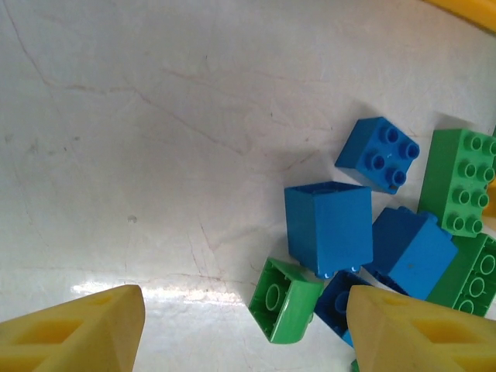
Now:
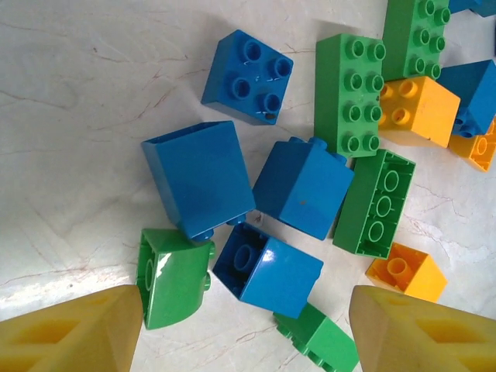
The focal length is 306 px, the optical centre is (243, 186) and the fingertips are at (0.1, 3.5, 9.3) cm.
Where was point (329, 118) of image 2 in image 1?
[436, 196]
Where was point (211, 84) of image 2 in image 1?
[347, 153]
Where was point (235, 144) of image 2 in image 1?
[369, 207]
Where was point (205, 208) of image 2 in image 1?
[335, 253]
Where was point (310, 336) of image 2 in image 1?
out of view
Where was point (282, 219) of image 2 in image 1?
[389, 276]
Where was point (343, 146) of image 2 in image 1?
[448, 224]
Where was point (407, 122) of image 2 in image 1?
out of view
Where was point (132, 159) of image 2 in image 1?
[274, 200]
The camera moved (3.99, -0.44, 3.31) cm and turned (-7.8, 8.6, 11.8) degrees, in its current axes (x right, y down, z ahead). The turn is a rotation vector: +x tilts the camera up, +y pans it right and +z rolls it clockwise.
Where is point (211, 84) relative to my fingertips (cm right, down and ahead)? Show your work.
In image 1: (347, 153)
Lens distortion: small
Corrected for the turn = (347, 153) rotated by (7.8, -8.6, -11.8) degrees = (287, 96)
Disparity in x = 287 − 211 = 76 px
Pixels from centre = 287 − 243 = 44 px
Depth = (focal length × move right − pixels from centre × move ahead) / disparity = (306 × 3.99 − 44 × 3.31) / 76 = (1220.94 − 145.64) / 76 = 1075.3 / 76 = 14.1 cm
Right of the camera = (x − centre x) × depth / focal length = (211 − 243) × 14.1 / 306 = -1.5 cm
Down from the camera = (y − centre y) × depth / focal length = (84 − 186) × 14.1 / 306 = -4.7 cm
Offset = (right, down, depth) − fingertips = (-1.5, -4.7, 14.1) − (0.1, 3.5, 9.3) = (-1.6, -8.2, 4.8) cm
Between the fingers? no
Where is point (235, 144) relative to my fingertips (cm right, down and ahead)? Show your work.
In image 1: (369, 207)
Lens distortion: small
Corrected for the turn = (369, 207) rotated by (7.8, -8.6, -11.8) degrees = (316, 145)
Disparity in x = 316 − 235 = 81 px
Pixels from centre = 316 − 243 = 73 px
Depth = (focal length × move right − pixels from centre × move ahead) / disparity = (306 × 3.99 − 73 × 3.31) / 81 = (1220.94 − 241.63) / 81 = 979.31 / 81 = 12.1 cm
Right of the camera = (x − centre x) × depth / focal length = (235 − 243) × 12.1 / 306 = -0.3 cm
Down from the camera = (y − centre y) × depth / focal length = (144 − 186) × 12.1 / 306 = -1.7 cm
Offset = (right, down, depth) − fingertips = (-0.3, -1.7, 12.1) − (0.1, 3.5, 9.3) = (-0.4, -5.2, 2.8) cm
Between the fingers? no
